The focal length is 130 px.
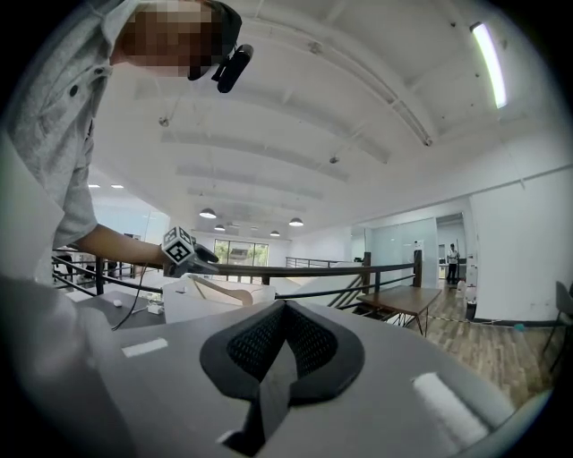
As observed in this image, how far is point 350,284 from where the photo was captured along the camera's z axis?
315.3 cm

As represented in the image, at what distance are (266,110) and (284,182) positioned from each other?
101.55 inches

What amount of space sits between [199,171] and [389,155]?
5.86m

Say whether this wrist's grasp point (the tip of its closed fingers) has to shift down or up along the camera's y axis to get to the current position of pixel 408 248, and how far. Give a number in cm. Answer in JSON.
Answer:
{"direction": "down", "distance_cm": 47.1}

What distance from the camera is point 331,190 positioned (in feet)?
16.18

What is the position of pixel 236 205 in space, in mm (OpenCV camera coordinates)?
(-2398, -1345, 6229)

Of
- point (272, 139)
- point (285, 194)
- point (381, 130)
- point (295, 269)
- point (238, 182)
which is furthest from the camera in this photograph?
point (285, 194)

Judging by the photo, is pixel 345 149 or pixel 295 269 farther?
pixel 345 149

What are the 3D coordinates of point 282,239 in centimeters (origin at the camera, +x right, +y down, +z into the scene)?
(-26.6, 35.7, 807.0)

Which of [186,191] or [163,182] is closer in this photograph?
[163,182]

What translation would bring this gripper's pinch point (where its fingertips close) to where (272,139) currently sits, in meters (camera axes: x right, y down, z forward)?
(-0.350, -2.386, 2.893)

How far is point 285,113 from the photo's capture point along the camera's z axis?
213.0cm

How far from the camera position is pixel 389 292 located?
4.583ft

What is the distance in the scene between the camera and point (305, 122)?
8.045ft

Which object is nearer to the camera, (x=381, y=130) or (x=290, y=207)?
(x=381, y=130)

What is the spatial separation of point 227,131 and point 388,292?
4391mm

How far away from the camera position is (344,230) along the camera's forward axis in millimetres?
4848

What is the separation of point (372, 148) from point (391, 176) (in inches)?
41.64

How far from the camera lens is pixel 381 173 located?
131.33 inches

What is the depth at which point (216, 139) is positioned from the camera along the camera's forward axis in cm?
286.4

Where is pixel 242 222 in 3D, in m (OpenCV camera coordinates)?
(-2.501, -0.619, 7.387)

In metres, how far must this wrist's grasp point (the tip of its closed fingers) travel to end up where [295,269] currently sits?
1.07

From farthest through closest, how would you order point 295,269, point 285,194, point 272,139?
point 285,194
point 272,139
point 295,269

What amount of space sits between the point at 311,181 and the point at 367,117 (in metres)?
2.66

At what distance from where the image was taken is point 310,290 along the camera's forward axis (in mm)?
2792

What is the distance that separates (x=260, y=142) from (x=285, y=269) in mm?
3366

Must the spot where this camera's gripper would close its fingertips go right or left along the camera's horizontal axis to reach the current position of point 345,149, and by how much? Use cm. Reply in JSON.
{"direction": "right", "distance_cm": 151.0}
